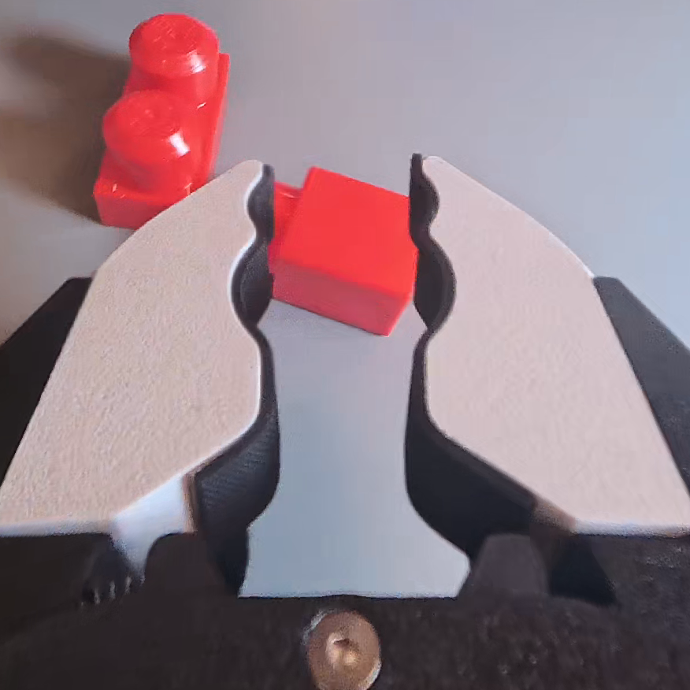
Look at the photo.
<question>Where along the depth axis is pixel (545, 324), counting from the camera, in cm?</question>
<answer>9 cm.</answer>
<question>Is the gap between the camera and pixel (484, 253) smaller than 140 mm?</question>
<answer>Yes.</answer>
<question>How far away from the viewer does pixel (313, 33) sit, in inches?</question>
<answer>9 in.</answer>
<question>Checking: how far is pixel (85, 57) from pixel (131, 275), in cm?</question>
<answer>16 cm.</answer>
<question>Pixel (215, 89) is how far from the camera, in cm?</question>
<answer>19 cm.</answer>
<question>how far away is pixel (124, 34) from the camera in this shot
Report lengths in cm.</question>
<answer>22 cm.</answer>
